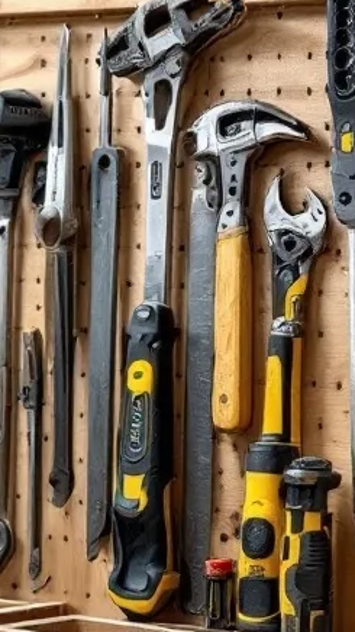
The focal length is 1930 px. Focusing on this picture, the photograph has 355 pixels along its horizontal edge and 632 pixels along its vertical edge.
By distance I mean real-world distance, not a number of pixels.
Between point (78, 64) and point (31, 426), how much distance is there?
0.38 meters

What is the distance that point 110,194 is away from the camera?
1.93 meters

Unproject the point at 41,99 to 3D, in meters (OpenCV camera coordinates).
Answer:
(-0.14, -0.22, 1.99)

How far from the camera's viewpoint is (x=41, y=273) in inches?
78.6

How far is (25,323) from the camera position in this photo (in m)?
2.01

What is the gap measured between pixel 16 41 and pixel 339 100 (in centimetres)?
43

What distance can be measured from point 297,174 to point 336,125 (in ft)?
0.27

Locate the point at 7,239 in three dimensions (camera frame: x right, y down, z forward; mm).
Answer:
(-177, -79, 2008)

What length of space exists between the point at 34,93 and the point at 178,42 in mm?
215

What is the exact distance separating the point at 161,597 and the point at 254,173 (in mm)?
418

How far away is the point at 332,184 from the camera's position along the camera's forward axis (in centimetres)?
177

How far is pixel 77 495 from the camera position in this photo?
6.43 ft

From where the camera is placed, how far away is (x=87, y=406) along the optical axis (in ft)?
6.40

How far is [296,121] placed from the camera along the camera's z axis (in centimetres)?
180

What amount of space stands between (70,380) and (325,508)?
349mm

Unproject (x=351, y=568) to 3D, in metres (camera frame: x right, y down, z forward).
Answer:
(0.16, 0.23, 1.77)

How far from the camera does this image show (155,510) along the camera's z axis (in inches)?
72.9

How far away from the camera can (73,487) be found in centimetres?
196
